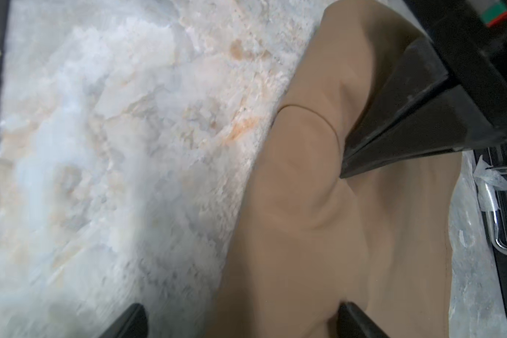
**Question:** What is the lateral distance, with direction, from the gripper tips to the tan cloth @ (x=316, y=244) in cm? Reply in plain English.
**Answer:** It's 3.8 cm to the right.

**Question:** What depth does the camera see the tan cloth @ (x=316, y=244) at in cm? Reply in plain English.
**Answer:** 11.4 cm.

